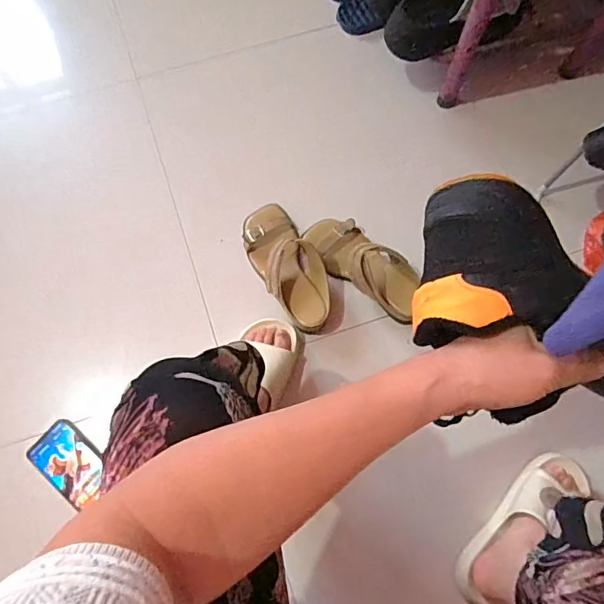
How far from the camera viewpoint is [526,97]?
94.0cm

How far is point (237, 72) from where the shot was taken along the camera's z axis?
1.03m

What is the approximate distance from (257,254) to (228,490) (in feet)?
2.04

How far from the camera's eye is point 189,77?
100.5 cm

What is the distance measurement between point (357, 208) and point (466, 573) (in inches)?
25.78

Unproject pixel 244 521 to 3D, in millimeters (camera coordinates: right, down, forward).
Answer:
(-31, 117, 264)

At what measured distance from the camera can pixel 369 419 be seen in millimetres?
292

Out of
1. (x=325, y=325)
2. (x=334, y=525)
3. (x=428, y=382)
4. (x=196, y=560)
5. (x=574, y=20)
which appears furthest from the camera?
(x=574, y=20)

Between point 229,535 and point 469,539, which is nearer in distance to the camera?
point 229,535

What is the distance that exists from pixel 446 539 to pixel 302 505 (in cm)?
60.0

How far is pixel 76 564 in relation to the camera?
0.696 feet

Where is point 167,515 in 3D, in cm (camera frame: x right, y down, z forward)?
(-6.8, 10.8, 25.0)

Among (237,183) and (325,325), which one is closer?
(325,325)

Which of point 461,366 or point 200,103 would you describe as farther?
point 200,103

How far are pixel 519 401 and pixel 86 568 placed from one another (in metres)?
0.25

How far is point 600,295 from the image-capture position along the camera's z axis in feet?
0.89

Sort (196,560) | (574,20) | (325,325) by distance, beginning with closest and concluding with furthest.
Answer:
(196,560) → (325,325) → (574,20)

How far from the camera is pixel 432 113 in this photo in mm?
967

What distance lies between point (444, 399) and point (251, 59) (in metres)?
0.94

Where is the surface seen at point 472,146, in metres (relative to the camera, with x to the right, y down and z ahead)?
(0.333, -0.303, 0.966)

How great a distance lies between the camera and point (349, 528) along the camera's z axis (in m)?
0.76

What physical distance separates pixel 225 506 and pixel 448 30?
2.756 feet

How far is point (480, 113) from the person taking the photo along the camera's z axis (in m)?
0.96
